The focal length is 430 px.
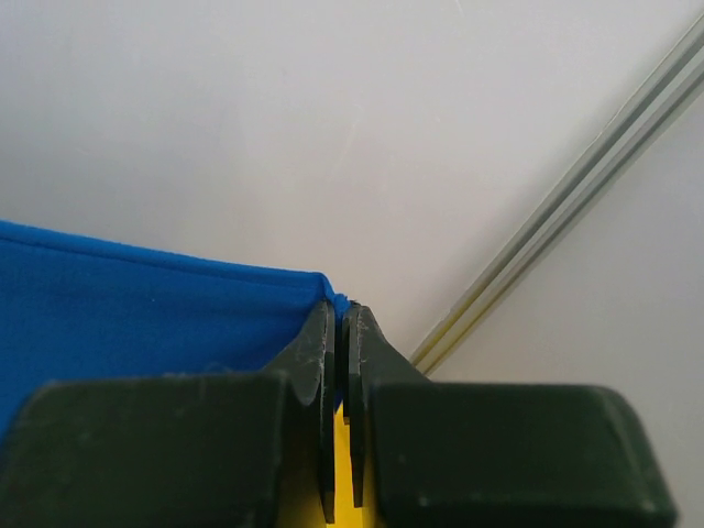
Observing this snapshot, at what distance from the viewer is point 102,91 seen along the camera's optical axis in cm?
29.1

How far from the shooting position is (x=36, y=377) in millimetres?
138

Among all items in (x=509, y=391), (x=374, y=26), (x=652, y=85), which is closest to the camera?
(x=509, y=391)

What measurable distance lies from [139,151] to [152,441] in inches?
13.51

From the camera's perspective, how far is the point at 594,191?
43.1 centimetres

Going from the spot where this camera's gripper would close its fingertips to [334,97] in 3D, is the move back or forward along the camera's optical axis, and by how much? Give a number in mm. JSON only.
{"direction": "forward", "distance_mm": 184}

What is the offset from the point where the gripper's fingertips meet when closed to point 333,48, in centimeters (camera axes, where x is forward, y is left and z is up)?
(15.7, 1.1, 17.1)

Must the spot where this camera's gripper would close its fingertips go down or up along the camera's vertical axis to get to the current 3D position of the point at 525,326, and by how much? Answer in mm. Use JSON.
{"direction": "down", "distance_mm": 55}

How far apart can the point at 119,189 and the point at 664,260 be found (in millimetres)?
471

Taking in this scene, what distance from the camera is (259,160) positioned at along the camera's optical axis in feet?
1.17

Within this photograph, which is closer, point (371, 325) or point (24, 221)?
point (371, 325)

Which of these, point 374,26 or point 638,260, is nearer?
point 374,26

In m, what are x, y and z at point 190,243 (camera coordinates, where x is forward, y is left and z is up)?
(0.401, 0.152, 0.019)

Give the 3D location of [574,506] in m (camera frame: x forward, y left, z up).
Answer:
(0.029, -0.015, -0.016)

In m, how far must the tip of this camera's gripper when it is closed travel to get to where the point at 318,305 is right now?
0.01

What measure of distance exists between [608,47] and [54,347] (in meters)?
0.43

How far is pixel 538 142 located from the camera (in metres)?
0.41

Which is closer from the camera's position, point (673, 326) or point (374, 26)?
point (374, 26)

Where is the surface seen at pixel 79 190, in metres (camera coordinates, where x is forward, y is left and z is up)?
(0.336, 0.216, 0.057)

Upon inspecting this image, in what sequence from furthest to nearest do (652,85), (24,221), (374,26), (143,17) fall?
(652,85), (24,221), (374,26), (143,17)

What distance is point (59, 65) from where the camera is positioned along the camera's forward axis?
0.28 m

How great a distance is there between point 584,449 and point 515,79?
1.255 ft

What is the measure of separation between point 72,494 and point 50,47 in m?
0.33

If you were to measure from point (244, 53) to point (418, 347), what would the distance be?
46.6 centimetres

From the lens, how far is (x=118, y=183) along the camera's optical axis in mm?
339

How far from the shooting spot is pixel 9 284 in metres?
0.12

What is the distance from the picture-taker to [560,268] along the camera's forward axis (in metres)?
0.47
